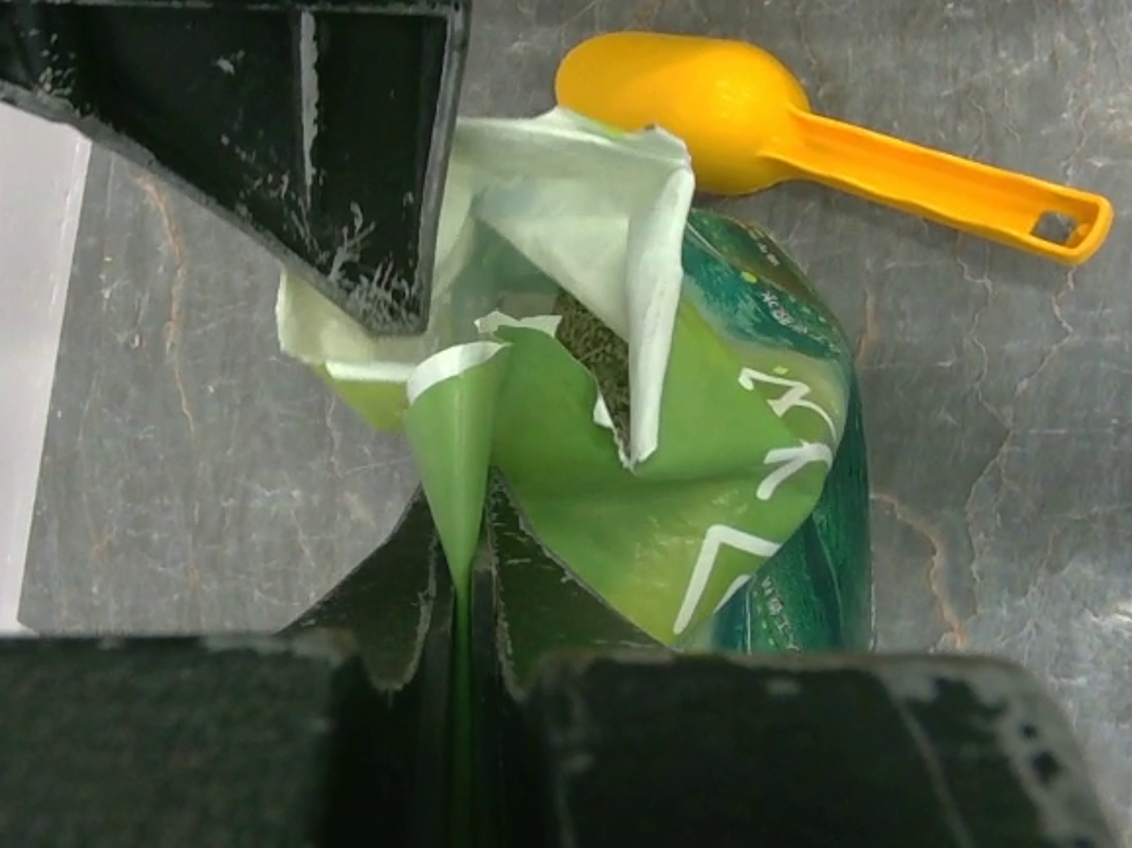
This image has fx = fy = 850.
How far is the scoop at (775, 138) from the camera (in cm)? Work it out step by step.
True span ≈ 21.5 cm
Edge pixels: (575, 51), (1060, 262)
Apparent span = sqrt((1060 - 575)^2 + (262 - 51)^2) = 529 px
Depth = focal length * true span / apparent span = 850 * 21.5 / 529 = 34.5 cm
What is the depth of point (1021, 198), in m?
0.297
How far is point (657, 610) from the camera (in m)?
0.164
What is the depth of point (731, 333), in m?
0.194
